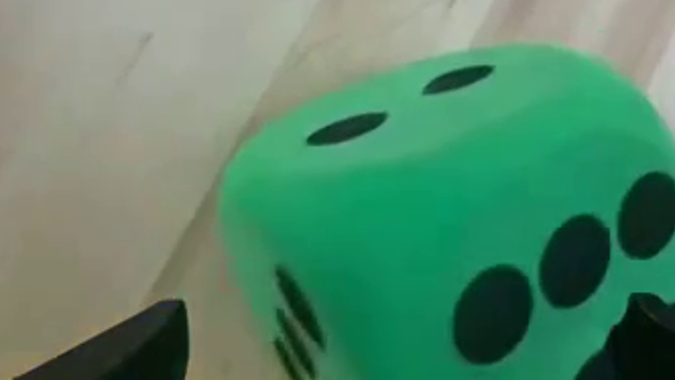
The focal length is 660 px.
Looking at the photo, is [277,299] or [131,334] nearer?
[131,334]

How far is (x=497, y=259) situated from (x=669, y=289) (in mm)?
46

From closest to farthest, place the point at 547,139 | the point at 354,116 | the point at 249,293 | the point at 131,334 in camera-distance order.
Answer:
the point at 131,334 < the point at 547,139 < the point at 354,116 < the point at 249,293

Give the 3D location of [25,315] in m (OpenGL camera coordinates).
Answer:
(-0.071, -0.029, -0.148)

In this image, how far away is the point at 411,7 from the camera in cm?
18.0

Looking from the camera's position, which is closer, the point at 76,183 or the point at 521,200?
the point at 521,200

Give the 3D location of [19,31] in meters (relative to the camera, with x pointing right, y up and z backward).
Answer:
(-0.066, 0.033, -0.137)

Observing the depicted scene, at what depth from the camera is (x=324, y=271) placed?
0.349ft

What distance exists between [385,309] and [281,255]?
0.075 ft

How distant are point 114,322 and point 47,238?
2.6cm

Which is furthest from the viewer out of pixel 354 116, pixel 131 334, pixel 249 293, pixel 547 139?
pixel 249 293

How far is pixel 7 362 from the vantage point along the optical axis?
147 mm

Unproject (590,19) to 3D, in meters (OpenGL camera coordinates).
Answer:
(0.081, 0.055, -0.211)

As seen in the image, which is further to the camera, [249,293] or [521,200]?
[249,293]

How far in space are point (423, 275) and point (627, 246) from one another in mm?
43

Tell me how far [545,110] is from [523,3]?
3.72 inches

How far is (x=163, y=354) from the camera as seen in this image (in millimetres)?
94

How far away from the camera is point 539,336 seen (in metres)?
0.112

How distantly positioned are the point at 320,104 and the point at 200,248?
0.153 ft

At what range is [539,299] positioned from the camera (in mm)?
111

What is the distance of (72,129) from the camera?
14.6 cm

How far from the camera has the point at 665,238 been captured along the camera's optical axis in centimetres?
12.3

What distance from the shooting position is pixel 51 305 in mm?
150
